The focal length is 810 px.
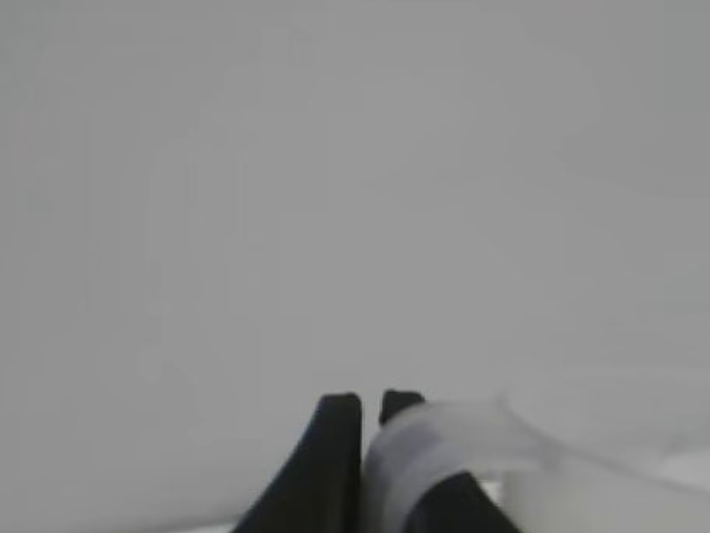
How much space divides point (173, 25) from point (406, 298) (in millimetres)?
180

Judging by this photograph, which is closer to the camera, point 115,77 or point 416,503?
point 416,503

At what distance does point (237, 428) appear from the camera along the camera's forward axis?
17.82 inches

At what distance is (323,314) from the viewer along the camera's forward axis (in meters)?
0.434

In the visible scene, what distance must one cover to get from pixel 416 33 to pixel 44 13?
0.176 m

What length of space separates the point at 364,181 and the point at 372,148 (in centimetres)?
1.7

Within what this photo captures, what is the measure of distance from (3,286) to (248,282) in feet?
0.414

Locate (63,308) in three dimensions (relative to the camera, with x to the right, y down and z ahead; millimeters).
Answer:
(-153, 22, 431)

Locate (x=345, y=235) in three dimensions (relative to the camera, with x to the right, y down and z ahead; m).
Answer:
(-0.005, -0.016, 0.424)

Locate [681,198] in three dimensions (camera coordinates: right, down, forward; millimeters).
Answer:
(173, -36, 428)

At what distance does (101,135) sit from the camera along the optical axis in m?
0.405

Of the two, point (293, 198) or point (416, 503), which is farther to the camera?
point (293, 198)

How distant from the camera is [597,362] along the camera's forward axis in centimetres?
45.8

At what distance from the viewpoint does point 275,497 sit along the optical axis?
9.0 cm

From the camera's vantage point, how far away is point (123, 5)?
0.387 meters

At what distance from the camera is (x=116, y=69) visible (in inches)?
15.53

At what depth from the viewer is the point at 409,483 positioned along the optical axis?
3.65 inches

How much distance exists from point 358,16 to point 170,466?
0.264 metres

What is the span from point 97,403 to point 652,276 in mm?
309

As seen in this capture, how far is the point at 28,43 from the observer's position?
389 millimetres
